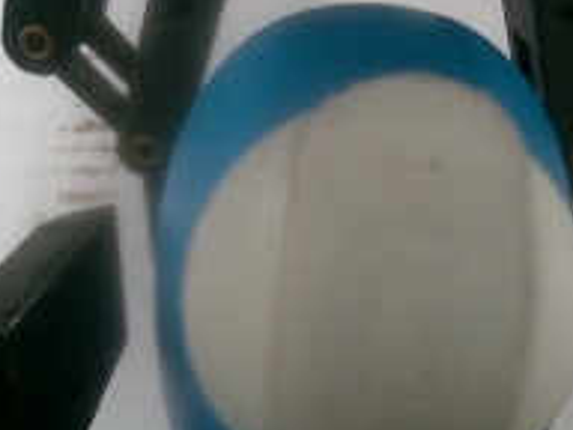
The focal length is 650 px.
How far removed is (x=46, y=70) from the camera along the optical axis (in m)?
0.10

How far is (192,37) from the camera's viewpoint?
9.6cm

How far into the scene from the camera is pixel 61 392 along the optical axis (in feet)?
0.27

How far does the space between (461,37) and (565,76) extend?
0.02 m

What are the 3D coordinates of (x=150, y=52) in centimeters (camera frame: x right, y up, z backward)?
(-2.0, 2.4, -9.7)

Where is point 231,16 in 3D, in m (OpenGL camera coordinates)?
(-0.027, 0.096, -0.315)

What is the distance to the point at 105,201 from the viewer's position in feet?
1.02

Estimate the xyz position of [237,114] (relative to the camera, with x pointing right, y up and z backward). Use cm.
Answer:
(-0.6, 1.2, -7.8)

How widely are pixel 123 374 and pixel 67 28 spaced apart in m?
0.24

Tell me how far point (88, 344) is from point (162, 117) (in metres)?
0.04

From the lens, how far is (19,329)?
70 millimetres

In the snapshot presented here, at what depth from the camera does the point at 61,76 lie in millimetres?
103

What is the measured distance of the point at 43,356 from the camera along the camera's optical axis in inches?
2.99

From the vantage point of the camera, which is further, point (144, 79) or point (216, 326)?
point (144, 79)

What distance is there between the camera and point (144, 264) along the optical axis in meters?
0.31

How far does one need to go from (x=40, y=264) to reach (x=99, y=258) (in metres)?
0.01

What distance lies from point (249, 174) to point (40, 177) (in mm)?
280

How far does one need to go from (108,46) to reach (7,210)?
9.26 inches

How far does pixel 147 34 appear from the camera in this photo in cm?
9.6
